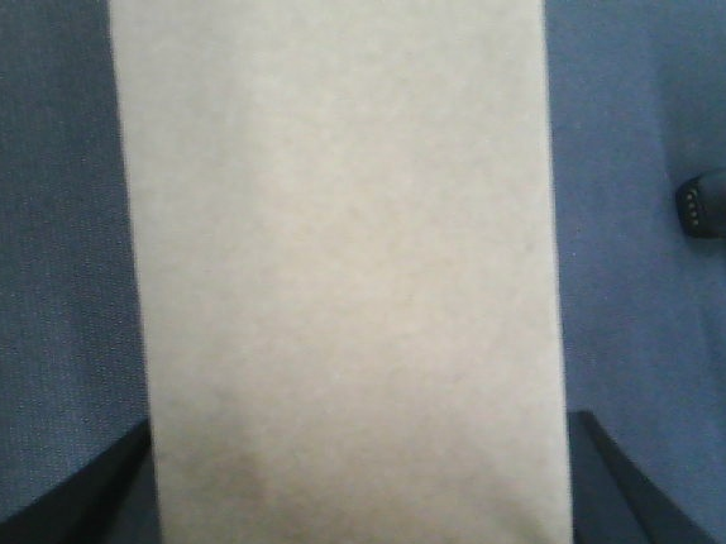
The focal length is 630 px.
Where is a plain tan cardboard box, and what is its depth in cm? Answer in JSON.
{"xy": [339, 158], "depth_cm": 7.6}
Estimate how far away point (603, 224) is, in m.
0.416
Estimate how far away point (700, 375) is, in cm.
43.2
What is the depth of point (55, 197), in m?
0.289
